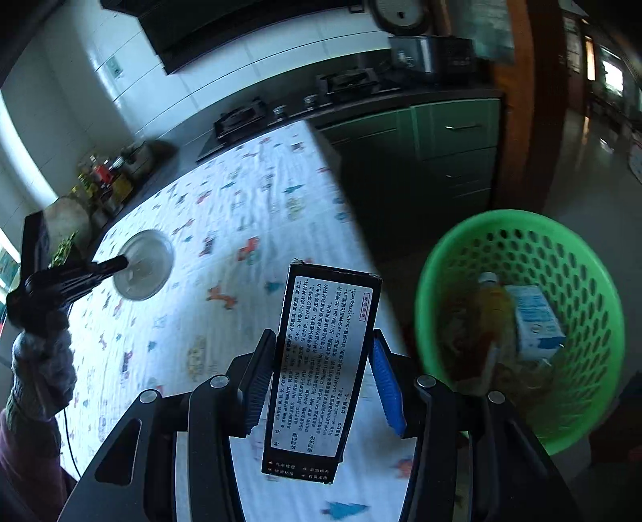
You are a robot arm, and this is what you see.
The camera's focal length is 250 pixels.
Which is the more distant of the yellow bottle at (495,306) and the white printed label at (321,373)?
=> The yellow bottle, it's more distant.
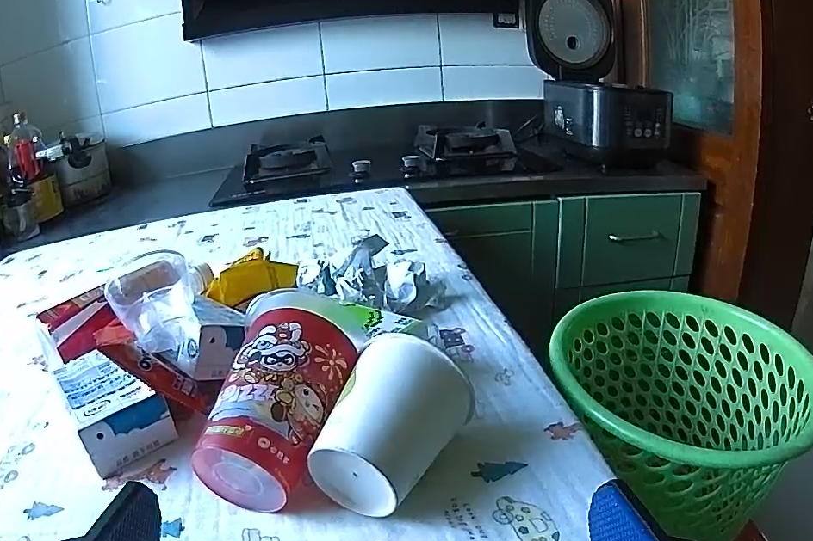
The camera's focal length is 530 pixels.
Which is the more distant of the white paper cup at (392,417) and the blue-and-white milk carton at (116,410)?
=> The blue-and-white milk carton, it's more distant.
